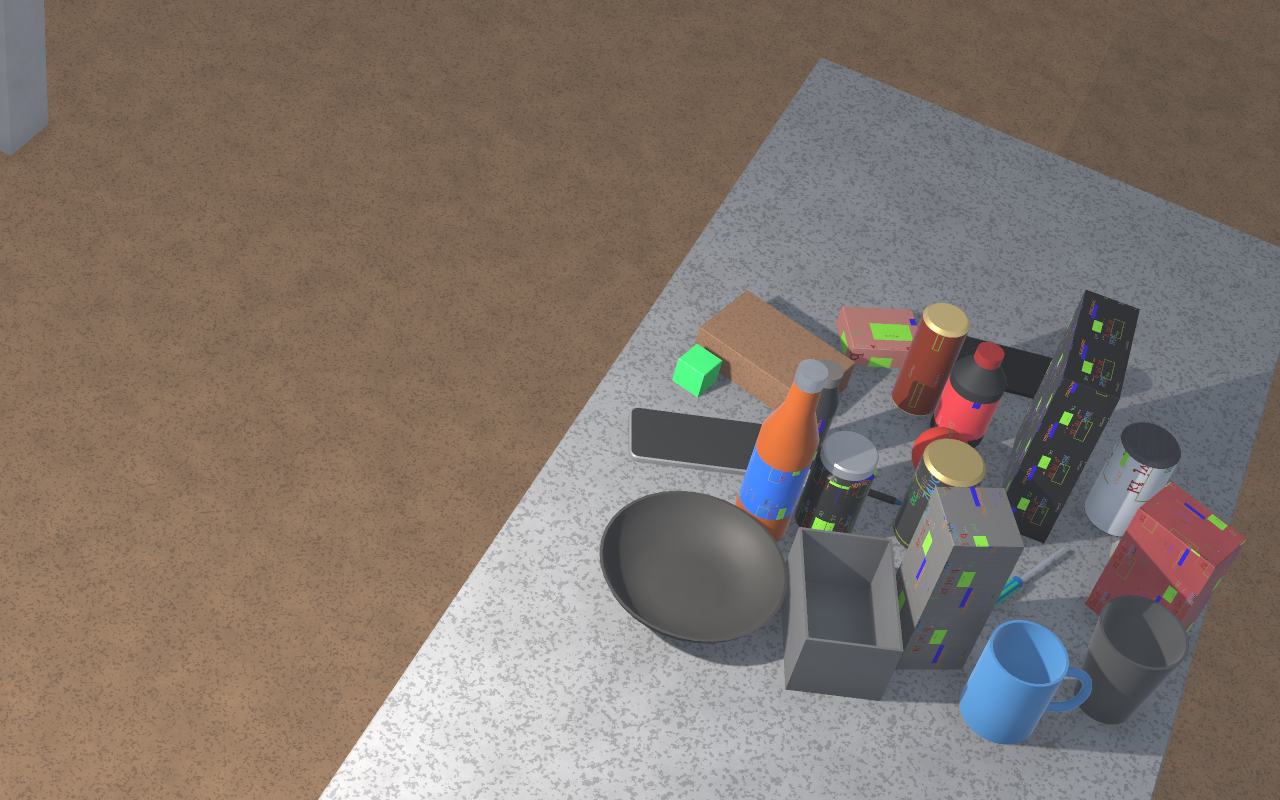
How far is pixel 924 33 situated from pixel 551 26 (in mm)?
828

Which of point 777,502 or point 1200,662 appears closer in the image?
point 777,502

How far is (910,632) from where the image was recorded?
1.94 m

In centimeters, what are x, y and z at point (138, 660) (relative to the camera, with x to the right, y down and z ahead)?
(-70.8, 36.8, 278.7)

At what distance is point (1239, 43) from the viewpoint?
14.648 ft

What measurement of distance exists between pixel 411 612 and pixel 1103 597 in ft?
3.96

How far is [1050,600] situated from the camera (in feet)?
6.82

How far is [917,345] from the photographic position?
7.118 feet

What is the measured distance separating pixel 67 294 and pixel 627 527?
1.58 metres

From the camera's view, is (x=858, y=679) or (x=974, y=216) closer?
(x=858, y=679)

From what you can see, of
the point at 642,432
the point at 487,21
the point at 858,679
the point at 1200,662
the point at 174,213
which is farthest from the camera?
the point at 487,21

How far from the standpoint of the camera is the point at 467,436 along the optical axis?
3.20 metres

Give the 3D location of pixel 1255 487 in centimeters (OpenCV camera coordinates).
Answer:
(108.0, 15.3, 346.4)

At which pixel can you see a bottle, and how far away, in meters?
(784, 452), 1.956 meters

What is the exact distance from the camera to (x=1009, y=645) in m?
1.94

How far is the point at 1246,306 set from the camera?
8.144ft

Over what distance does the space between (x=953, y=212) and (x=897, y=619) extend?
0.76 metres

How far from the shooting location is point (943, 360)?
7.102 ft
